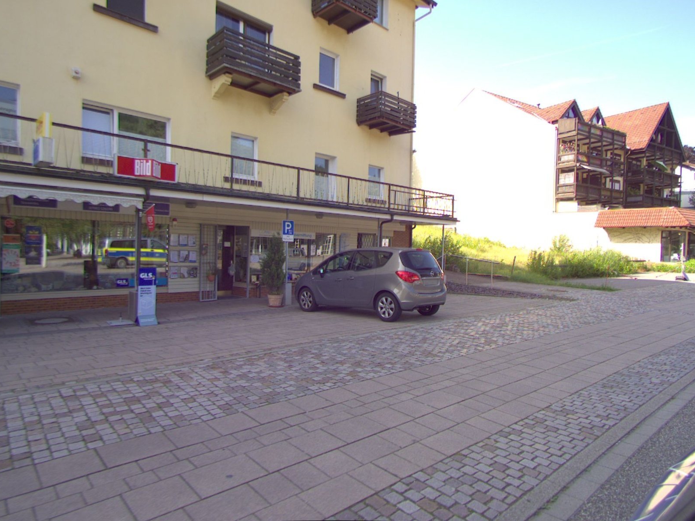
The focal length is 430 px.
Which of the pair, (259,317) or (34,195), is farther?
(259,317)

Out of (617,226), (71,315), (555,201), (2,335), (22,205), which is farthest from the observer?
(555,201)

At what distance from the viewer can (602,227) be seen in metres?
37.9

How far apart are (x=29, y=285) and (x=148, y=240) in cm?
312

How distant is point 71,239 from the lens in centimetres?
1063

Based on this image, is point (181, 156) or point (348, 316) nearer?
point (348, 316)

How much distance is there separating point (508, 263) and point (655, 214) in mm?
15633

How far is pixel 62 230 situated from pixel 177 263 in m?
2.88

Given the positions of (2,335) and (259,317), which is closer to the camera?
(2,335)

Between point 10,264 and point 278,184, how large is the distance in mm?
7682

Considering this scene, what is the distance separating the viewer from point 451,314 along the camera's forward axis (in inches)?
410

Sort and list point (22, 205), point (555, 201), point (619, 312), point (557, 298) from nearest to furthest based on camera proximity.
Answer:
point (22, 205), point (619, 312), point (557, 298), point (555, 201)

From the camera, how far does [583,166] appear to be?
4094cm

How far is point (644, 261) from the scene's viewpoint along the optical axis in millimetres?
33946

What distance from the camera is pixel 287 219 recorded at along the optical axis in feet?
46.4

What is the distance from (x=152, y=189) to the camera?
927 cm

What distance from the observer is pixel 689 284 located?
20.6 meters

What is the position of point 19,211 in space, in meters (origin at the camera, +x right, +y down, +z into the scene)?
(-7.43, -1.08, 9.57)

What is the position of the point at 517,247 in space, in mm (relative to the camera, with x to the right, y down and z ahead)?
(14810, -1077, 37964)

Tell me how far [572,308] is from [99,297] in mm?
12502

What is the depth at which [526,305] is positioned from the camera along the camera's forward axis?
40.5 ft

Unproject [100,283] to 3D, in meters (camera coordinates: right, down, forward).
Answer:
(-6.66, 0.60, 11.45)

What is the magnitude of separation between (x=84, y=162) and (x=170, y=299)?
405cm
